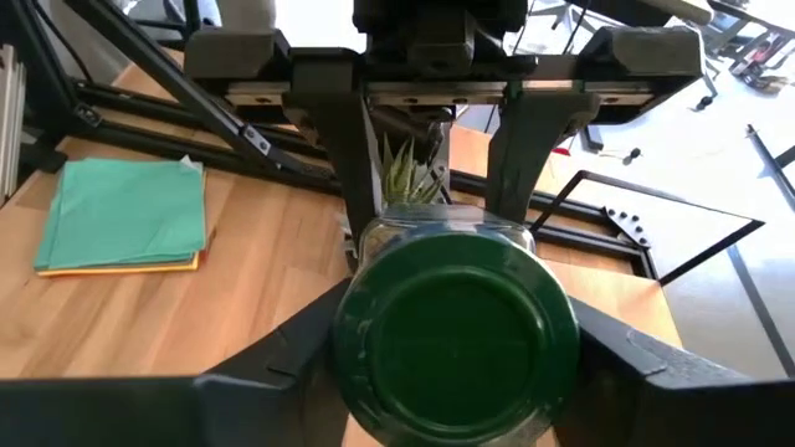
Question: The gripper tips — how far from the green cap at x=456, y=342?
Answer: Close to 1.4 in.

